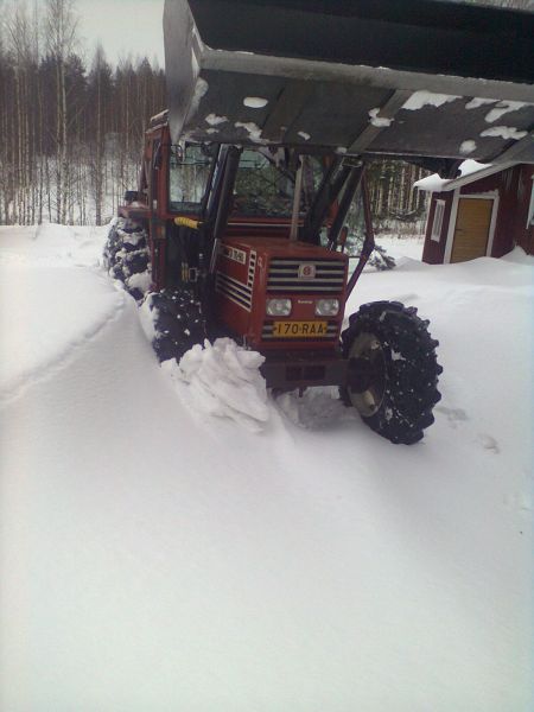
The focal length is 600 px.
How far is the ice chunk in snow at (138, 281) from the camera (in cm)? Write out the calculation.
Edges: (127, 281), (152, 281)
True span ≈ 26.5 cm
Apparent span = 152 - 127 = 25 px
Distance = focal length * true span / apparent span = 600 * 26.5 / 25 = 636.0 cm
